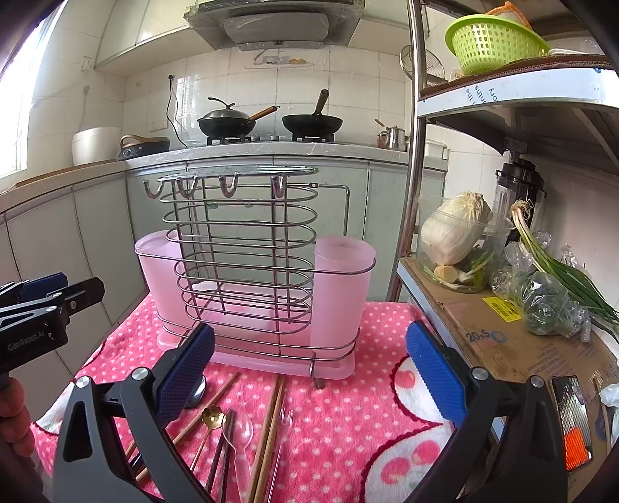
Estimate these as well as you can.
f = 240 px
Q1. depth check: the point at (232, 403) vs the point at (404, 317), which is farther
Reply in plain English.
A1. The point at (404, 317) sits farther back.

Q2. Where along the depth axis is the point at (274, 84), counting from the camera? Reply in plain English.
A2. The point at (274, 84) sits about 1224 millimeters away.

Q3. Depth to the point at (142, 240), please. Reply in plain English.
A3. The depth is 245 millimeters.

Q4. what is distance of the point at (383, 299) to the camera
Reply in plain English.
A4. Looks like 1215 millimeters.

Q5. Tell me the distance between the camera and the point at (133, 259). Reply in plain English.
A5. Maybe 1019 millimeters.

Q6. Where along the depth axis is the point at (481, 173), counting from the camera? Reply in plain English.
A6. 687 millimeters, roughly.

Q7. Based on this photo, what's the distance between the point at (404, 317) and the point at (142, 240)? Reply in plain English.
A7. 408 millimeters or so.

